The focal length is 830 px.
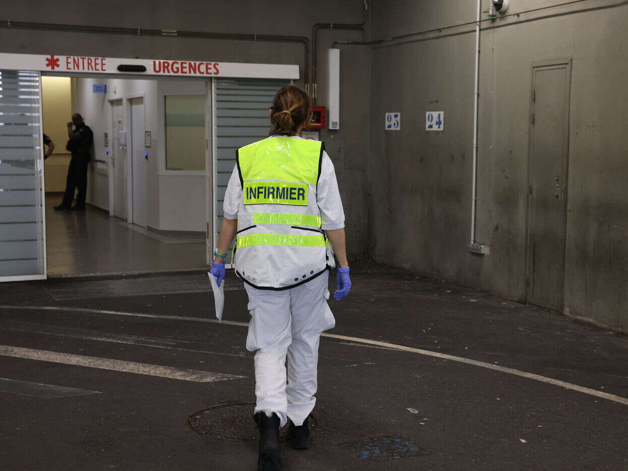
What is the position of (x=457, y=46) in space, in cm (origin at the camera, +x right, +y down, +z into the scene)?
(167, -220, 966)

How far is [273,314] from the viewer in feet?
14.0

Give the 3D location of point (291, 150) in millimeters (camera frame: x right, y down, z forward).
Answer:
(-118, -441, 4284)

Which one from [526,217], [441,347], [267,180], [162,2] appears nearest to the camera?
[267,180]

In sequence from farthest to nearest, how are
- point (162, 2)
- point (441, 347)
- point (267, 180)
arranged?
point (162, 2) → point (441, 347) → point (267, 180)

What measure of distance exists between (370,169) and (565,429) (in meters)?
7.05

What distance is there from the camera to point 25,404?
5.13 meters

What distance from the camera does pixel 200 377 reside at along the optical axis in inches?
228

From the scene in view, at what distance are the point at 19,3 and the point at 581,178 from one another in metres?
6.52

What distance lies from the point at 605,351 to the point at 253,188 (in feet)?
12.9

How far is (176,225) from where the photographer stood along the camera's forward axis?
13.9 meters

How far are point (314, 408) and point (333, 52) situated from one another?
693 centimetres

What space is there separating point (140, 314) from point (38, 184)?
277cm

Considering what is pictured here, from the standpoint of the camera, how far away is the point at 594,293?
7.75m

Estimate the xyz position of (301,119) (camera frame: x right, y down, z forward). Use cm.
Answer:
(-6, -61, 438)

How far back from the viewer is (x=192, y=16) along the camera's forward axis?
34.1ft

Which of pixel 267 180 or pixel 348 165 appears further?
pixel 348 165

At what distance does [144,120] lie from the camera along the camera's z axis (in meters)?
14.6

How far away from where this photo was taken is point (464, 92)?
956 centimetres

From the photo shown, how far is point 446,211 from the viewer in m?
10.00

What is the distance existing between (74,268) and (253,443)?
6514mm

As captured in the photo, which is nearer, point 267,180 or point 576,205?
point 267,180

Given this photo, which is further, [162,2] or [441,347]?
[162,2]
